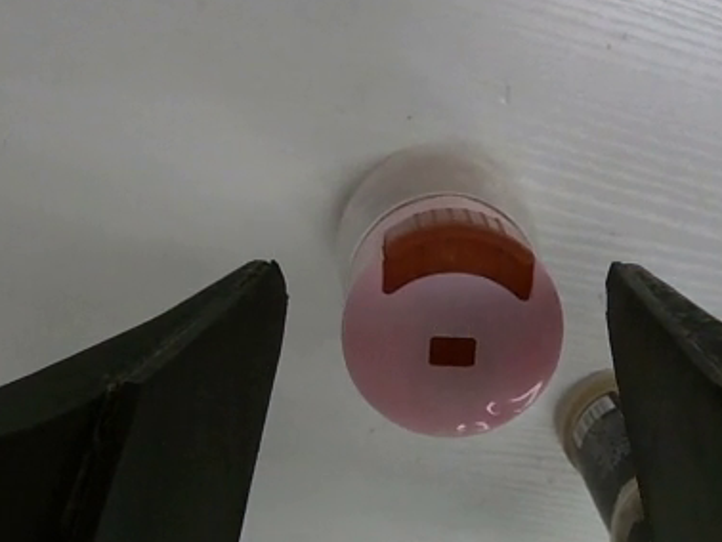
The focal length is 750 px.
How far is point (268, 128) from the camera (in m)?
0.25
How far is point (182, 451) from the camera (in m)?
0.10
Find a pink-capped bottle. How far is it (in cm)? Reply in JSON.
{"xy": [453, 304], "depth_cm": 14.9}
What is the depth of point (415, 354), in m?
0.15
